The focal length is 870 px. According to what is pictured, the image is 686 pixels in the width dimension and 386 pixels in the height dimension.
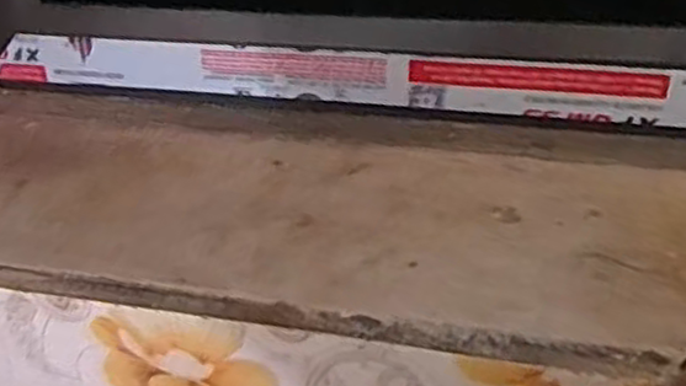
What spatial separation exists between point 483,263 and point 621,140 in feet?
0.427

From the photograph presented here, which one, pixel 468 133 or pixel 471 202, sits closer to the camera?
pixel 471 202

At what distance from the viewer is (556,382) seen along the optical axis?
32.6 centimetres

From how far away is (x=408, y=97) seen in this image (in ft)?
1.590

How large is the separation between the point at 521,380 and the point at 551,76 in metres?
0.191

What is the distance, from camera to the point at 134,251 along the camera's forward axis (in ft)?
1.266

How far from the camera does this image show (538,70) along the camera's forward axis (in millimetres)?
465

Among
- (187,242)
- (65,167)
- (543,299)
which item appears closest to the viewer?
(543,299)

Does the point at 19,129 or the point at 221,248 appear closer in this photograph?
the point at 221,248

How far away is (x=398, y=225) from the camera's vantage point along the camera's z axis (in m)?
0.401

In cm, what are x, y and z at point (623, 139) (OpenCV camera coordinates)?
(14.2, -2.7, 45.9)

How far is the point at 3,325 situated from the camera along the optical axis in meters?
0.377

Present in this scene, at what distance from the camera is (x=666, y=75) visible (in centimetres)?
45.0

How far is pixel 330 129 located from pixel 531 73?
0.109m

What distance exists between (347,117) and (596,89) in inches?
5.18

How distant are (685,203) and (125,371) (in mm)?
262

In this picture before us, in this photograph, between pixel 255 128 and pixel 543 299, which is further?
pixel 255 128

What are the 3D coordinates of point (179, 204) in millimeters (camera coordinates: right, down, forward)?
(-79, 6, 414)

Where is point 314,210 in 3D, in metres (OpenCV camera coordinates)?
(-0.014, 0.009, 0.414)

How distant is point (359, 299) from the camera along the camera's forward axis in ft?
1.166

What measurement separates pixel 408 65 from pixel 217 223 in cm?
14.4

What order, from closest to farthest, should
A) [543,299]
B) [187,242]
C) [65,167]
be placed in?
[543,299], [187,242], [65,167]

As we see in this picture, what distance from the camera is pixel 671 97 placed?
1.491 ft
